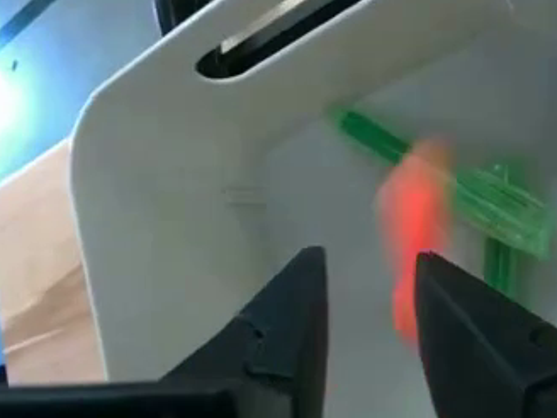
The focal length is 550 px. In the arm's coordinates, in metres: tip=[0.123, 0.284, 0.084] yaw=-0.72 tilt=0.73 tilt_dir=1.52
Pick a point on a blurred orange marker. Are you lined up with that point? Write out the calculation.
Blurred orange marker: at (415, 223)
Where the gripper would land if lowered straight down: (471, 279)
Gap right in the image ≈ -0.016 m
Gap up in the image ≈ 0.019 m
Image right, in the arm's axes = (cos(yaw), sin(yaw)) = (cos(-0.72), sin(-0.72)) = (0.752, -0.659)
Image up, in the arm's axes = (-sin(yaw), cos(yaw)) = (0.659, 0.752)
Move = gap right * image right + gap up * image up = -0.016 * (0.752, -0.659) + 0.019 * (0.659, 0.752) = (0.000, 0.025) m
Goal = tip + move = (0.123, 0.284) + (0.000, 0.025) = (0.123, 0.309) m
Length of the move = sqrt(0.000^2 + 0.025^2) = 0.025 m
Lined up (within 0.02 m)? 0.025 >= 0.02, so no
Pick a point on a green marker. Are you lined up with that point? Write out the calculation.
Green marker: at (491, 201)
Where the gripper would land if lowered straight down: (471, 279)
Gap right in the image ≈ 0.009 m
Gap up in the image ≈ 0.023 m
Image right, in the arm's axes = (cos(yaw), sin(yaw)) = (cos(-0.72), sin(-0.72)) = (0.752, -0.659)
Image up, in the arm's axes = (-sin(yaw), cos(yaw)) = (0.659, 0.752)
Move = gap right * image right + gap up * image up = 0.009 * (0.752, -0.659) + 0.023 * (0.659, 0.752) = (0.022, 0.011) m
Goal = tip + move = (0.123, 0.284) + (0.022, 0.011) = (0.145, 0.295) m
Length of the move = sqrt(0.022^2 + 0.011^2) = 0.025 m
Lined up (within 0.02 m)? 0.025 >= 0.02, so no
